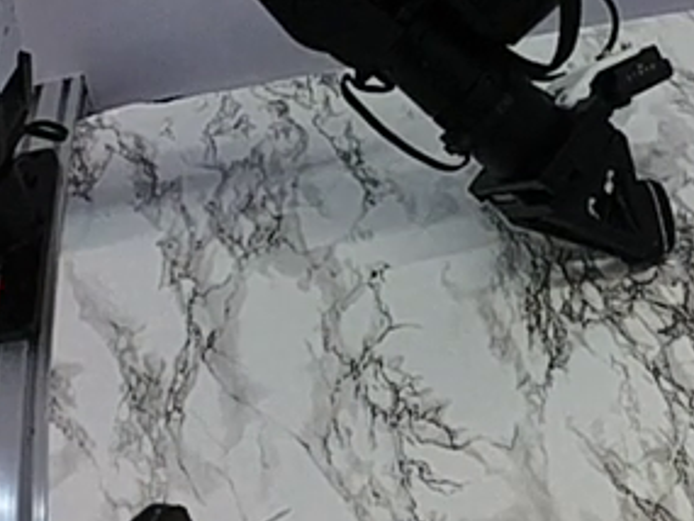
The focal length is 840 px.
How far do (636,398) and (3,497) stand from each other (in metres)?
0.36

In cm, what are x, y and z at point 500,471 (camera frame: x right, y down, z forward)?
(7.8, 11.2, 42.9)

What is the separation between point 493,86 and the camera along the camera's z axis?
0.44 metres

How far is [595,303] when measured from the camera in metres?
0.50

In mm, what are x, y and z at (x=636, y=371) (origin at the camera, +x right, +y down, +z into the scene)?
(164, 67, 462)

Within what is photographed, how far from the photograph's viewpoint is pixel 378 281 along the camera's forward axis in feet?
1.76

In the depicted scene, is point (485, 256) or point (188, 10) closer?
point (485, 256)

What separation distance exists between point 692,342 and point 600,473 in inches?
4.28

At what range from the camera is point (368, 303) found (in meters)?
0.53

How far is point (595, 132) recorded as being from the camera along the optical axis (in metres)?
0.45

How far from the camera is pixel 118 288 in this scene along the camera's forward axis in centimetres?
55.7

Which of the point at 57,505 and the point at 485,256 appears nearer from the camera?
the point at 57,505

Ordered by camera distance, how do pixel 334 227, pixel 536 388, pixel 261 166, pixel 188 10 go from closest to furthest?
pixel 536 388, pixel 334 227, pixel 261 166, pixel 188 10

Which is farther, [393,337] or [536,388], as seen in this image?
[393,337]

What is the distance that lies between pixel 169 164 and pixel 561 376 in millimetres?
348

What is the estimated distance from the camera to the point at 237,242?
0.58 metres

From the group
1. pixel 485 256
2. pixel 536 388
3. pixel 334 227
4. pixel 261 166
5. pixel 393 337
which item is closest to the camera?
pixel 536 388

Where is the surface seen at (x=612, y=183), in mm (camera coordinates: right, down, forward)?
(157, -44, 478)

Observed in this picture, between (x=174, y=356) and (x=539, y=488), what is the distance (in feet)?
0.76

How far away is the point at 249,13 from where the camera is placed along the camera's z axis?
74.9 cm

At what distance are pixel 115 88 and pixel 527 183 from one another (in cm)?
47.0

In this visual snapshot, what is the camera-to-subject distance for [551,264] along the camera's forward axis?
1.741ft

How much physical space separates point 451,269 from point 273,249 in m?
0.12
